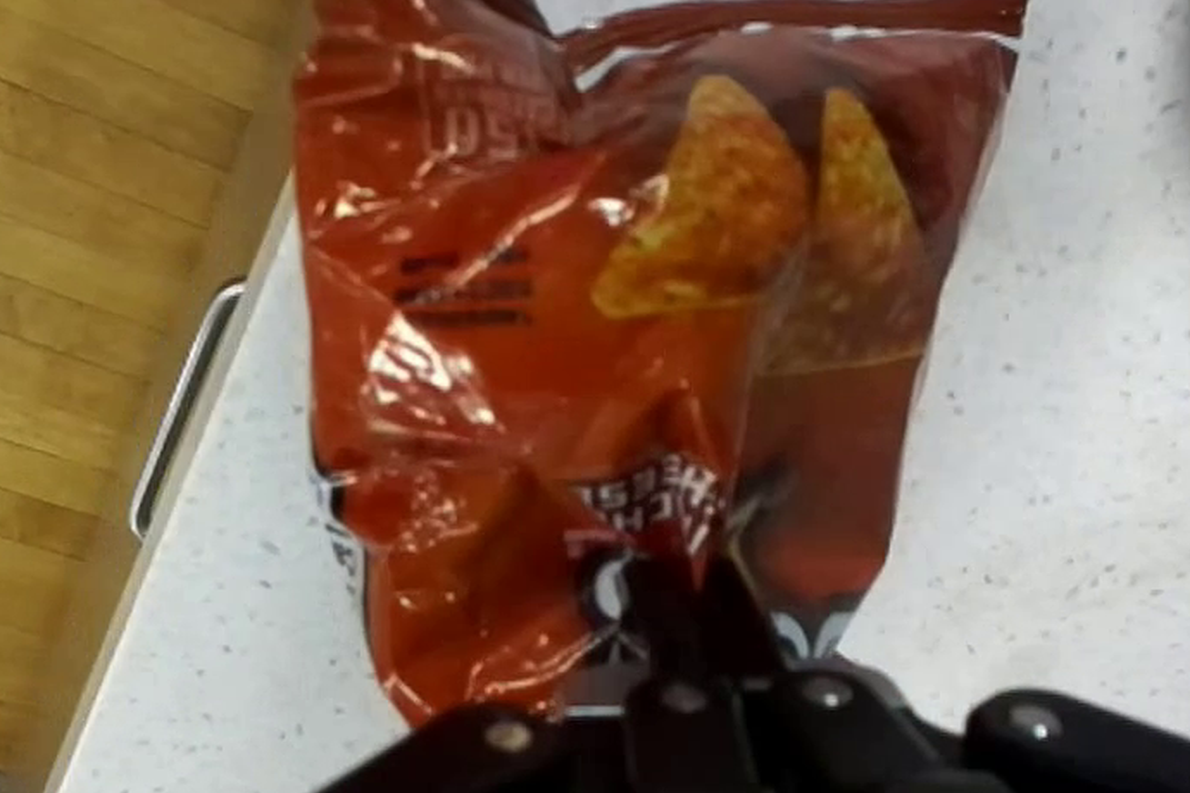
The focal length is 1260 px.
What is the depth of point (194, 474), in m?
0.263
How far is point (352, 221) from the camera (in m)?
0.147
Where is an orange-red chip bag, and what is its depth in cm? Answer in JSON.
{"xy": [630, 212], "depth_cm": 14.3}
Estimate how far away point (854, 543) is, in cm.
16.9
